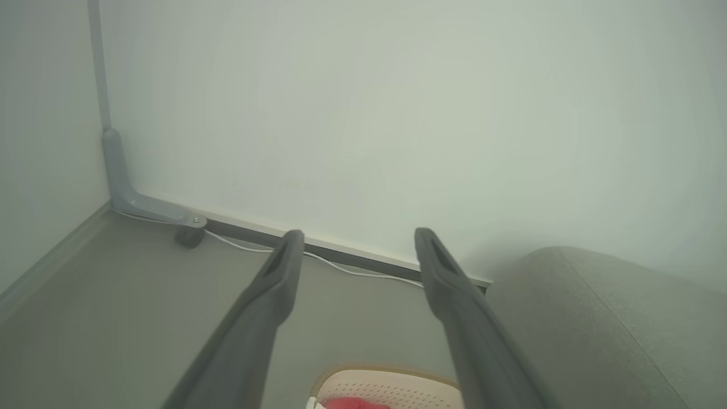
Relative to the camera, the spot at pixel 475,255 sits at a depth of 83.4 centimetres.
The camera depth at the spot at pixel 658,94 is 54.3 centimetres.
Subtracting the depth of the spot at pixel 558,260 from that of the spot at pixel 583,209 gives 12.7 centimetres.
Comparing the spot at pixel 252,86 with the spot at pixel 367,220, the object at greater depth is the spot at pixel 367,220.
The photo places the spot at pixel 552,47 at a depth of 50.3 centimetres.
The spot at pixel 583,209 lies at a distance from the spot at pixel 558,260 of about 23.5 centimetres.
